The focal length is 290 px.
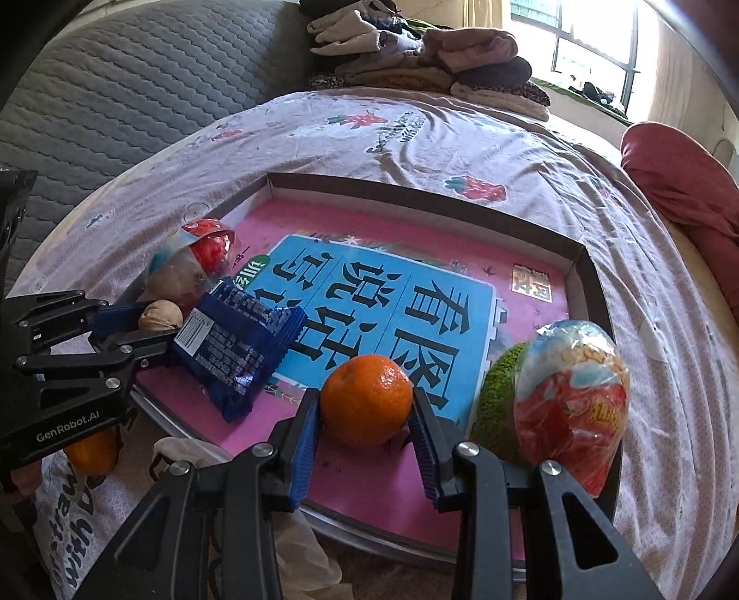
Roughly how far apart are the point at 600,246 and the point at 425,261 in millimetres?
214

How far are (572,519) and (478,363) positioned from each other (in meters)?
0.10

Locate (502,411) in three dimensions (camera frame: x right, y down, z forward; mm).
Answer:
(55, 36, 102)

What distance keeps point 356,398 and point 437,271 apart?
121mm

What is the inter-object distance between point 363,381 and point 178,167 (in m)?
0.49

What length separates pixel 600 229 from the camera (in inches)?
9.38

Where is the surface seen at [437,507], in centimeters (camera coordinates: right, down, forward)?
(1.9, 5.0, 6.3)

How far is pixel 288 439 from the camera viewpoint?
0.268ft

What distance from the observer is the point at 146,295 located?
16.0 centimetres

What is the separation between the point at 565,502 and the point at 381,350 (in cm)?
11.5

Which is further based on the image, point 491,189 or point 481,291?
point 491,189

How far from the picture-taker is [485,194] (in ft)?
0.88

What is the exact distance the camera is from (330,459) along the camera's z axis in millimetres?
115

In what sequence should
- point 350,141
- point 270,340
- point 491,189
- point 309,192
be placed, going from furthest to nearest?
point 350,141, point 491,189, point 309,192, point 270,340

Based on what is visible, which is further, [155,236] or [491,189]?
[491,189]

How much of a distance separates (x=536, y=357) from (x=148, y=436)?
196mm

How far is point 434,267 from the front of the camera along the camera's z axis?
7.52 inches

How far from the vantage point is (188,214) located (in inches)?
9.58

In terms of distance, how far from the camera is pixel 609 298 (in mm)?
178

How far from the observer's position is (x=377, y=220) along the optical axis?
226 mm

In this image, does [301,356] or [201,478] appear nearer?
[201,478]

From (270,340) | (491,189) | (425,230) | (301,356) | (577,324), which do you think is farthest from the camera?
(491,189)

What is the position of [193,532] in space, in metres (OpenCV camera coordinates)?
(-0.043, 0.052, 0.046)
